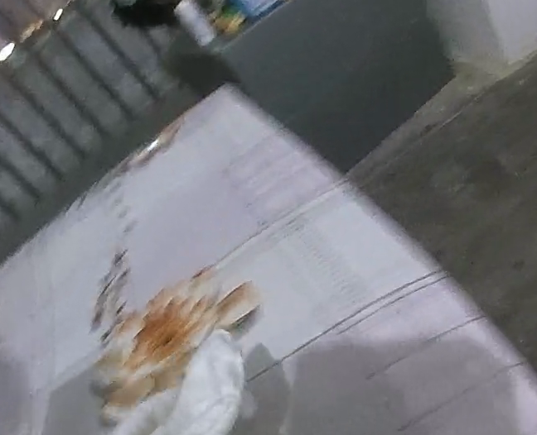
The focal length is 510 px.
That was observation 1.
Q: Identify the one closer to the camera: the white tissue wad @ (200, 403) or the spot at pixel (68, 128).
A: Out of the white tissue wad @ (200, 403) and the spot at pixel (68, 128), closest to the camera is the white tissue wad @ (200, 403).
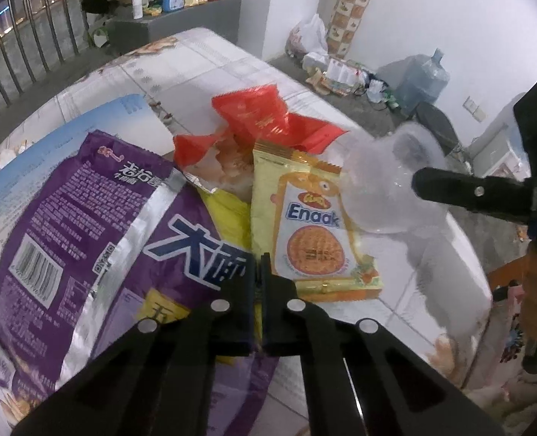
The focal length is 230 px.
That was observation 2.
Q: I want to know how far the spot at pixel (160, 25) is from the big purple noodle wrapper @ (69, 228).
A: The real-world distance between the spot at pixel (160, 25) and the big purple noodle wrapper @ (69, 228) is approximately 0.879 m.
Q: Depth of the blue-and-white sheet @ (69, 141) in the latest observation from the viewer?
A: The camera sees the blue-and-white sheet @ (69, 141) in the latest observation at a depth of 0.109 m.
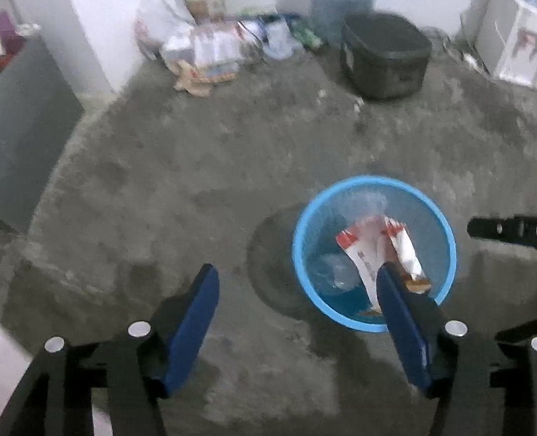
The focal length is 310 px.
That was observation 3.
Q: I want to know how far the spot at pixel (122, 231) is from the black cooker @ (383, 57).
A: The Euclidean distance from the spot at pixel (122, 231) to the black cooker @ (383, 57) measures 0.854 m.
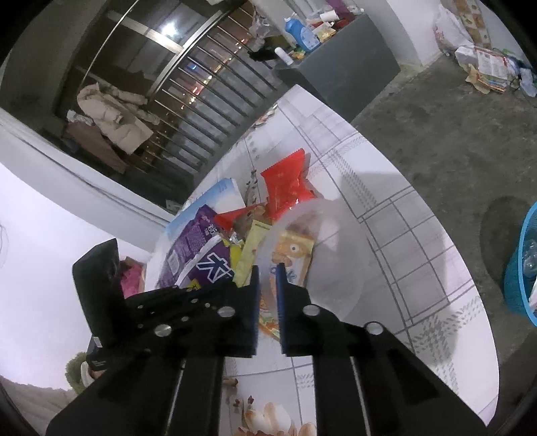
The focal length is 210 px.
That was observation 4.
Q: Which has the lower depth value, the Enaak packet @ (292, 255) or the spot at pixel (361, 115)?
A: Weighing the Enaak packet @ (292, 255) against the spot at pixel (361, 115) for camera distance, the nearer is the Enaak packet @ (292, 255).
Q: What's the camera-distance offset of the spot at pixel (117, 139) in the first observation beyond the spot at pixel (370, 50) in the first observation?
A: Taking the spot at pixel (370, 50) in the first observation as the reference, the spot at pixel (117, 139) in the first observation is farther away by 1.258 m.
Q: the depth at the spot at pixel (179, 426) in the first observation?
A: The camera sees the spot at pixel (179, 426) in the first observation at a depth of 0.131 m.
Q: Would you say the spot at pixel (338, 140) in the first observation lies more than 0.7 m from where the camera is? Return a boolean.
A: True
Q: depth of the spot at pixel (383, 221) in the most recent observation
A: The spot at pixel (383, 221) in the most recent observation sits 0.150 m from the camera.
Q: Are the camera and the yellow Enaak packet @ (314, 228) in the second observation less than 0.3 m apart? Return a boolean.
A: True
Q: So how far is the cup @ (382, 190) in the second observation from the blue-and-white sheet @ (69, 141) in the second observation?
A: In the real scene, the cup @ (382, 190) in the second observation and the blue-and-white sheet @ (69, 141) in the second observation are separated by 0.213 m, point to point.
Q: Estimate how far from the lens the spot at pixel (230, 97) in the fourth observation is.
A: The spot at pixel (230, 97) in the fourth observation sits 2.006 m from the camera.
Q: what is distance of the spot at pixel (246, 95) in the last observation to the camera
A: The spot at pixel (246, 95) in the last observation is at a depth of 2.012 m.
